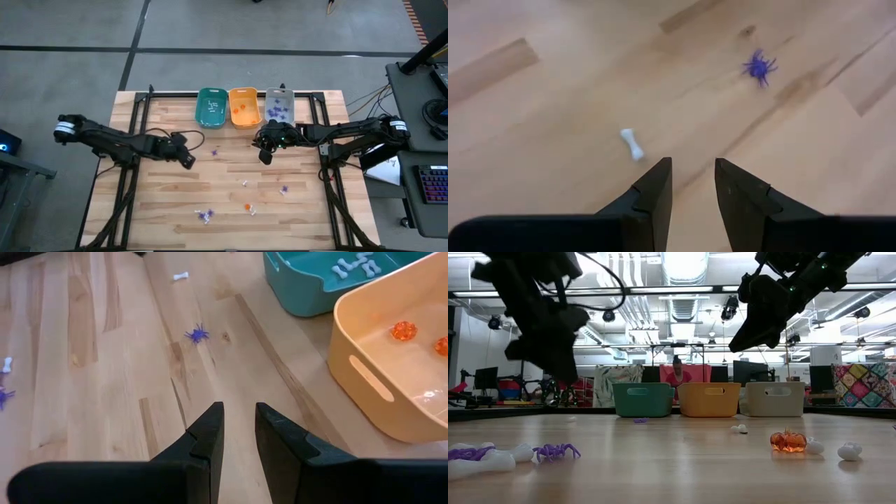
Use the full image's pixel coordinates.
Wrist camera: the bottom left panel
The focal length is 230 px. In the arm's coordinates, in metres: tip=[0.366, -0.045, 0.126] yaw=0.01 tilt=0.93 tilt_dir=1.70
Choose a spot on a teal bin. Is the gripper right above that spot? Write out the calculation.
Teal bin: at (316, 287)
Going straight down, the gripper lands at: (255, 467)
Error right in the picture ≈ 0.079 m
Error up in the picture ≈ 0.164 m
Picture right, in the arm's axes = (cos(yaw), sin(yaw)) = (cos(0.01), sin(0.01)) = (1.000, 0.010)
Picture up, in the arm's axes = (-sin(yaw), cos(yaw)) = (-0.010, 1.000)
Move = error right × picture right + error up × picture up = 0.079 × (1.000, 0.010) + 0.164 × (-0.010, 1.000) = (0.077, 0.165) m
Target = tip + move = (0.366, -0.045) + (0.077, 0.165) = (0.443, 0.120) m
Length of the move = √(0.077² + 0.165²) = 0.182 m
Lined up (within 0.02 m)? 0.182 ≥ 0.02, so no
